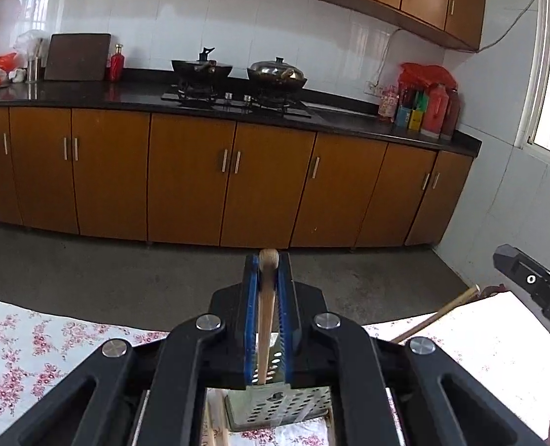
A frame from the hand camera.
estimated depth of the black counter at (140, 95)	120.3cm
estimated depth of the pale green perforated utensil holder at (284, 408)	28.7cm
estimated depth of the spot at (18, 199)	115.6cm
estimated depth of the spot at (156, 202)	135.7cm
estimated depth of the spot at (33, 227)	126.2cm
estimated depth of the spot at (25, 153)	105.3cm
